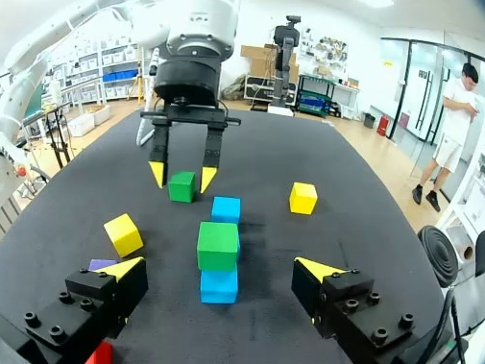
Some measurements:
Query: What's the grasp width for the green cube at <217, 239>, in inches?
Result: 1.2 inches.
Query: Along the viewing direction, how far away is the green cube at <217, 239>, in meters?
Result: 0.152 meters.
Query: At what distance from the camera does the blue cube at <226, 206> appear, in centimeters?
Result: 22.6 centimeters.
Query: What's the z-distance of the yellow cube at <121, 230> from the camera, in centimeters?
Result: 18.4 centimeters.
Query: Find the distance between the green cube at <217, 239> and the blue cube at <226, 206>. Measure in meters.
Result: 0.077 meters.
